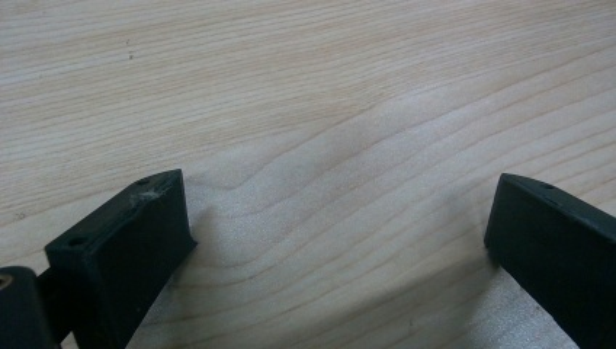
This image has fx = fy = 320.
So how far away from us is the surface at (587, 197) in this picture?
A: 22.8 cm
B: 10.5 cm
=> B
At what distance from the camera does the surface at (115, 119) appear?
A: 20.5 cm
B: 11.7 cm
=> B
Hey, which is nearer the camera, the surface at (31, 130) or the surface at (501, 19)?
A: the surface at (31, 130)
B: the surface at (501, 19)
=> A
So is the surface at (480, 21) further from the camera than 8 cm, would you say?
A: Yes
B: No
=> A
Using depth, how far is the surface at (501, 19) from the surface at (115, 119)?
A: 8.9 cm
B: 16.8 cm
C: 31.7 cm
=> B
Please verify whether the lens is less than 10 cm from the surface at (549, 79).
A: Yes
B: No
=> B
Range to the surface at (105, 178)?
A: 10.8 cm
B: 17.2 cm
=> A
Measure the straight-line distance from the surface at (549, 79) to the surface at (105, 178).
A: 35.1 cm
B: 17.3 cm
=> B
